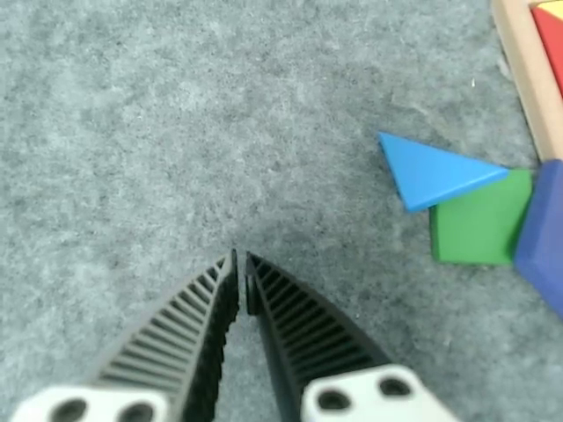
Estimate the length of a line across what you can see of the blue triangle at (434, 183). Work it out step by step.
Real span ≈ 2.0 cm
Opposite edges: (428, 206), (444, 151)
Span in pixels = √((444 - 428)² + (206 - 151)²) = 57 px
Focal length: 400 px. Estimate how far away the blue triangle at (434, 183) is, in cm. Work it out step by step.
Distance from the camera = focal length × real span / span in pixels = 400 × 2.0 / 57 = 14.0 cm
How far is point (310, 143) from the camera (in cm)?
15.1
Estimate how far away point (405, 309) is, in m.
0.139
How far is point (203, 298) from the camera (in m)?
0.106
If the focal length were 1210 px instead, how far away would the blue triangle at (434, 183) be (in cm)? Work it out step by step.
Distance from the camera = focal length × real span / span in pixels = 1210 × 2.0 / 57 = 42.5 cm
